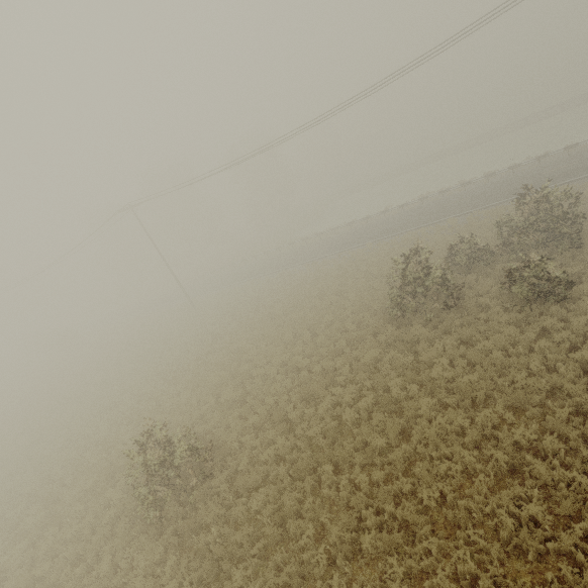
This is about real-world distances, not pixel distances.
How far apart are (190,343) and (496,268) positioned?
21.1m

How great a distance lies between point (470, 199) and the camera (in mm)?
27971

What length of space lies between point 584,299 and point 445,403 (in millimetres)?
6857

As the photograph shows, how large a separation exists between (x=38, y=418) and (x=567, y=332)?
34361 millimetres

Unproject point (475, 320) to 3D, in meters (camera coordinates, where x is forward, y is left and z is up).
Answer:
(13.59, -7.69, -1.16)

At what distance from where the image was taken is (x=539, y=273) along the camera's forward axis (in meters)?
11.9

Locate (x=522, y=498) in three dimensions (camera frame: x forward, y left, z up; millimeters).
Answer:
(7348, -5357, -4802)

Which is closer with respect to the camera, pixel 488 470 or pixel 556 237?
pixel 488 470

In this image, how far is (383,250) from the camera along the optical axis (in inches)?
1046

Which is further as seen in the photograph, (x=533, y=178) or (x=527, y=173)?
(x=527, y=173)

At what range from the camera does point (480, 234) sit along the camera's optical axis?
21097mm

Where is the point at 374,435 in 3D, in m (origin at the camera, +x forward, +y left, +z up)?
(10.44, -2.64, -4.68)

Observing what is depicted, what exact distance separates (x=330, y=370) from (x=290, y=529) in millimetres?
7126

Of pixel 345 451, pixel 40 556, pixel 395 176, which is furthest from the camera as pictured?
pixel 395 176

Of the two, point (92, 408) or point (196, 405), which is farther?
point (92, 408)

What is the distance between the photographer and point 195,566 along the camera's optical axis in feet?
29.3

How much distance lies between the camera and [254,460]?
1209 centimetres

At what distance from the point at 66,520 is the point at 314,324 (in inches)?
561

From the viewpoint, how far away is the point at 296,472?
33.4ft

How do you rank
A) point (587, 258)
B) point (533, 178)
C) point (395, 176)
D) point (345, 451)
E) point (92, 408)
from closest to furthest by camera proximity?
point (345, 451) → point (587, 258) → point (92, 408) → point (533, 178) → point (395, 176)
